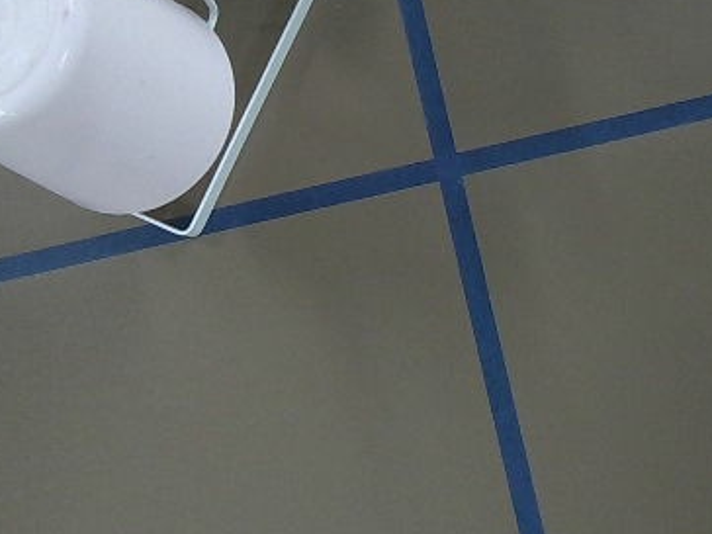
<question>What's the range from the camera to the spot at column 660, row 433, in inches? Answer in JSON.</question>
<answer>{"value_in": 14.6}</answer>
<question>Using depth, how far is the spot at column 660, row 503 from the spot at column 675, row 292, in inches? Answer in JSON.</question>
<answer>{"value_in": 3.4}</answer>
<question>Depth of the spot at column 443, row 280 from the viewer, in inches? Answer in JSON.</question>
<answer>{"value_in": 15.1}</answer>
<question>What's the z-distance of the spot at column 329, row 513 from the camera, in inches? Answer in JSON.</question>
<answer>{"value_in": 15.2}</answer>
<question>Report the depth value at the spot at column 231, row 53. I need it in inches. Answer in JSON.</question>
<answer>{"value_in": 15.6}</answer>
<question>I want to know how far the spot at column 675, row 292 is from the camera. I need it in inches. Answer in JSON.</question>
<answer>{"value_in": 14.6}</answer>
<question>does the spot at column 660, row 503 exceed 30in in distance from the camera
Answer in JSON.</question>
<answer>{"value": false}</answer>
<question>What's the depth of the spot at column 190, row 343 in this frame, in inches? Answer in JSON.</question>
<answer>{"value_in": 15.5}</answer>
